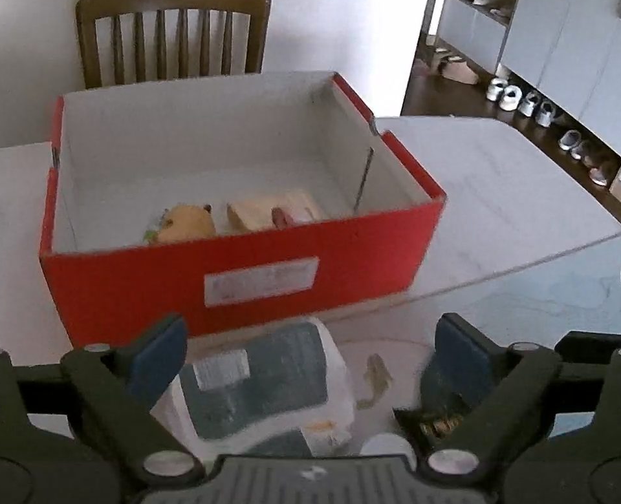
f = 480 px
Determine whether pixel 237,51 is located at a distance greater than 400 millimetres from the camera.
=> yes
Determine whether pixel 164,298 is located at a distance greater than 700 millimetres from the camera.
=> no
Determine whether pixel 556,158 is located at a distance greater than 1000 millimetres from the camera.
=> yes
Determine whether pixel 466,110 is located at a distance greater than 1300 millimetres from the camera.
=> yes
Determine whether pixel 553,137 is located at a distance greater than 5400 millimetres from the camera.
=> no
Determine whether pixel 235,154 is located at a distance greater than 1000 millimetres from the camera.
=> no
